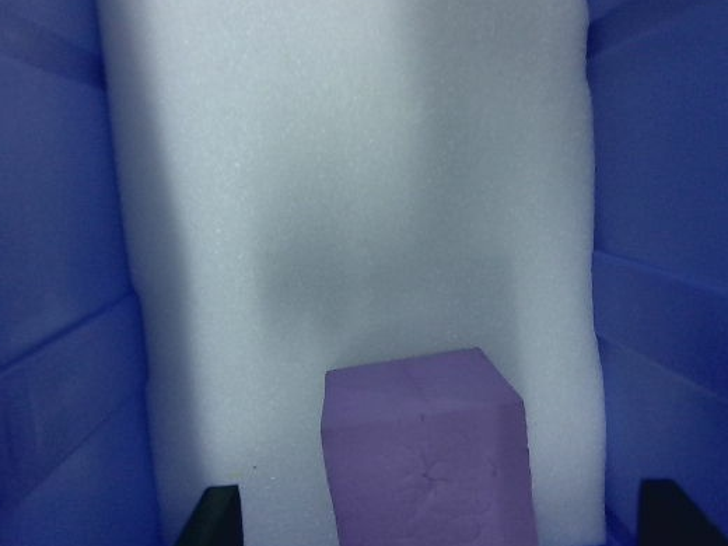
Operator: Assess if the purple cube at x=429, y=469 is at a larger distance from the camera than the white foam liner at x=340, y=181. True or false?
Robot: false
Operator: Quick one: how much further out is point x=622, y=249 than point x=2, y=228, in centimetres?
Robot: around 6.0 cm
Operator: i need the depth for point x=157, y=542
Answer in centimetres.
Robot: around 23.9 cm
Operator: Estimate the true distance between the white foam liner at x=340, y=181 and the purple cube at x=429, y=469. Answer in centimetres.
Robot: around 10.4 cm
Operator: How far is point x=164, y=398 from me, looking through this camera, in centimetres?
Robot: around 23.7 cm
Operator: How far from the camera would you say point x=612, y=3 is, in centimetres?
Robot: around 20.9 cm
